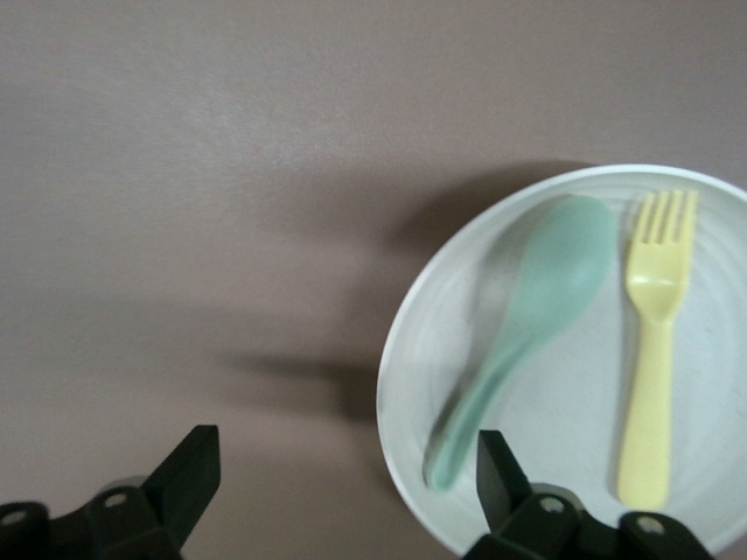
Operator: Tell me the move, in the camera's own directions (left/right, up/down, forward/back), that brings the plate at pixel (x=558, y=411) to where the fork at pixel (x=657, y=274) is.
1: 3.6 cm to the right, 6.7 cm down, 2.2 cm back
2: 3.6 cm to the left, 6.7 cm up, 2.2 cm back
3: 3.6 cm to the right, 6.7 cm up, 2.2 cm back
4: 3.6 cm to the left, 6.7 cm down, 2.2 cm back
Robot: 3
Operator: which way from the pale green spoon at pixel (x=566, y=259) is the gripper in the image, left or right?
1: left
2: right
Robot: 1
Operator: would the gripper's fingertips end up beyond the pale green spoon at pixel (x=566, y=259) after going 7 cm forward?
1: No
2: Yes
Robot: 2
